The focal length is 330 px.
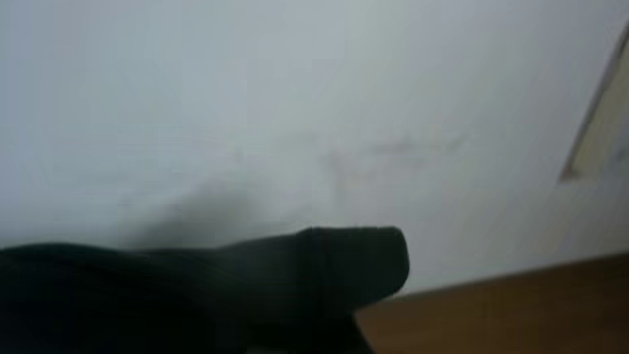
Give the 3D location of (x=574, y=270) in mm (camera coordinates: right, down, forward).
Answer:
(277, 99, 352)

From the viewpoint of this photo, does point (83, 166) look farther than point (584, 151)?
No

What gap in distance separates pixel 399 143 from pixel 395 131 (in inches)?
0.43

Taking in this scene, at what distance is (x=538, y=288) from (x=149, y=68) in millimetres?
403

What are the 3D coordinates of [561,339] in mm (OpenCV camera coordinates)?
(226, 148, 302)

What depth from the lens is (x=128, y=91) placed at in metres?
0.20

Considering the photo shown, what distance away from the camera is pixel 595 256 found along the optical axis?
355 mm

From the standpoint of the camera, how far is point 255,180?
0.792 feet

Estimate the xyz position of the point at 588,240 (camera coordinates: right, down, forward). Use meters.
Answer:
(0.280, 0.065, 0.338)

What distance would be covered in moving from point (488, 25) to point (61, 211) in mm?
315

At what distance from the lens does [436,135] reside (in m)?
0.24

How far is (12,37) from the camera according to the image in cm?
17.1

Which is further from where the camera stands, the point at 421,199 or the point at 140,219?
the point at 421,199

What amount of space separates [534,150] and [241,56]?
232 millimetres

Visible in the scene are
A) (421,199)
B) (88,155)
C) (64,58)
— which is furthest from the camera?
(421,199)

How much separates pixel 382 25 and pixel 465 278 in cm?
27.7

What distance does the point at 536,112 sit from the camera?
9.43 inches

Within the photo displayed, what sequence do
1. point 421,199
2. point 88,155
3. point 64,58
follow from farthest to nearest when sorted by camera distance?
point 421,199
point 88,155
point 64,58

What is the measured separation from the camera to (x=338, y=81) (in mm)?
208

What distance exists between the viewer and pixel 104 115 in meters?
0.20

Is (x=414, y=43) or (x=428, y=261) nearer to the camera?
(x=414, y=43)

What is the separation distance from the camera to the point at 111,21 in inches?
6.84

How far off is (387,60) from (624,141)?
19.9cm
